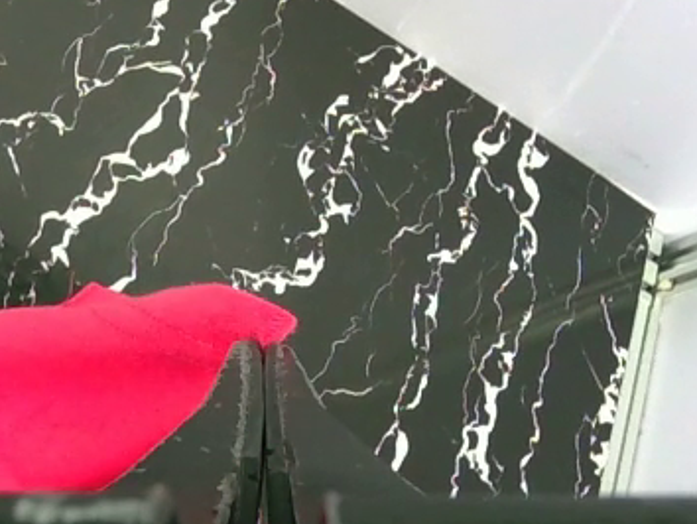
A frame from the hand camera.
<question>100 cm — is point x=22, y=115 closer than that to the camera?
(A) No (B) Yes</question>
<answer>(B)</answer>
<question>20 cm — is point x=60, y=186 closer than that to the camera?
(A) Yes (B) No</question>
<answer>(B)</answer>
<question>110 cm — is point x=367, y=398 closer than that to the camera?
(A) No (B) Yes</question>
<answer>(B)</answer>
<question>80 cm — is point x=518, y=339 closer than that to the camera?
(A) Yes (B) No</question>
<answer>(A)</answer>
